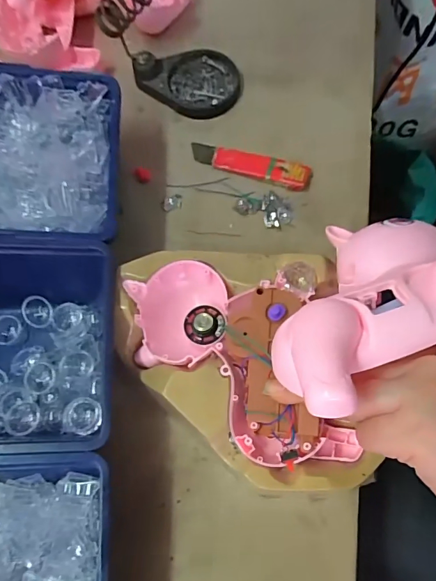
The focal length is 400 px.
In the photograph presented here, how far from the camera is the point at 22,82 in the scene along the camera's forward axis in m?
0.365

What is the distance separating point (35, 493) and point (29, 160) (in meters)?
0.240

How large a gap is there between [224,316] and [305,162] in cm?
17.8

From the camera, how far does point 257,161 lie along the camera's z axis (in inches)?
15.42

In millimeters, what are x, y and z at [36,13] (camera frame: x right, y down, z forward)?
(-164, -235, 468)

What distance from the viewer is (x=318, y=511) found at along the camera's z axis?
10.07 inches

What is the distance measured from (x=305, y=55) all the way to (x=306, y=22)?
0.111ft

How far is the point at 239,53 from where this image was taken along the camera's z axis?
1.464 ft

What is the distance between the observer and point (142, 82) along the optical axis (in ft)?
1.424

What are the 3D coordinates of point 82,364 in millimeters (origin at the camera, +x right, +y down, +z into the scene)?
(-100, 61, 301)

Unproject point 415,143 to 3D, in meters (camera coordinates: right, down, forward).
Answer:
(0.385, -0.256, 0.867)

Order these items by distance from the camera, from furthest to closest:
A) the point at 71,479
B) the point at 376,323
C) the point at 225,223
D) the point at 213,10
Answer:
the point at 213,10
the point at 225,223
the point at 71,479
the point at 376,323

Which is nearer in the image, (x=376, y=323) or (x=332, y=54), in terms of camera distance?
(x=376, y=323)

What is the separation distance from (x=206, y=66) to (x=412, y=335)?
35.3 cm

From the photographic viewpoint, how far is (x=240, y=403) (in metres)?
0.247

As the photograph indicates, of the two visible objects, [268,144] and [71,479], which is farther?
[268,144]

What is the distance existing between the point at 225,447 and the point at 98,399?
0.094 meters

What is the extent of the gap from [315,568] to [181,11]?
0.509 meters

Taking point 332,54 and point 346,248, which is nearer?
point 346,248

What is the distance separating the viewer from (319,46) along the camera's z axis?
1.439 feet

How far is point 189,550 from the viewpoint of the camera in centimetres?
24.6

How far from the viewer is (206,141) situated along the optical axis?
1.350 feet

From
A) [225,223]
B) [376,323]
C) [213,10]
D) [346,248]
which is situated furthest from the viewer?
[213,10]
